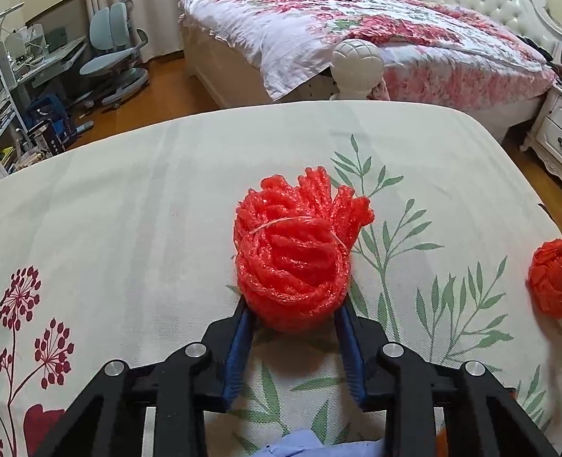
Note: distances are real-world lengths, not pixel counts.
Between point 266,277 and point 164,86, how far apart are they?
221.1 centimetres

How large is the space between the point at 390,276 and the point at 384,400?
0.277 feet

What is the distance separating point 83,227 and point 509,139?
6.941 feet

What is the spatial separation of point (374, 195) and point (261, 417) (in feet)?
0.474

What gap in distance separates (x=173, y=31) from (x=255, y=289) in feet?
9.264

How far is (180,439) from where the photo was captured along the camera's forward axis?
0.045 meters

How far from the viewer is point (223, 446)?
90mm

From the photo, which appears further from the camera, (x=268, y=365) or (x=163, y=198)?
(x=163, y=198)

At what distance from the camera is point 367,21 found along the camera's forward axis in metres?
0.476

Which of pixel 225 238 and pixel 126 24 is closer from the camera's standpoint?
pixel 225 238

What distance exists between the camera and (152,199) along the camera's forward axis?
17.7cm

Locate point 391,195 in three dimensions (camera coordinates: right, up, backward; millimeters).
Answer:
(73, 22, -173)

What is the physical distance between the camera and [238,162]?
19.5 cm

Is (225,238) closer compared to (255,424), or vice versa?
(255,424)

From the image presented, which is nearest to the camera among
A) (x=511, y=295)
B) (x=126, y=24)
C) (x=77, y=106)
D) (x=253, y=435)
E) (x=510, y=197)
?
(x=253, y=435)

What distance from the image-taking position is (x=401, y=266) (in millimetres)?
141

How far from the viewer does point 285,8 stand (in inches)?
22.55

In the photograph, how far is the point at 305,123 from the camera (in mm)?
224

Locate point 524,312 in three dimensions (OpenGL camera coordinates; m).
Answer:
(0.150, -0.053, -0.116)

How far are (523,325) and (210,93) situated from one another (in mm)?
1850

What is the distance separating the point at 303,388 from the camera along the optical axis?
106 millimetres

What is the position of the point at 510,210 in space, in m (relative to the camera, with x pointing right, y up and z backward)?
(0.183, 0.015, -0.165)

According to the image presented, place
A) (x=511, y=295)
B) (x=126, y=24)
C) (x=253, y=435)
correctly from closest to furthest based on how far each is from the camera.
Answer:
1. (x=253, y=435)
2. (x=511, y=295)
3. (x=126, y=24)
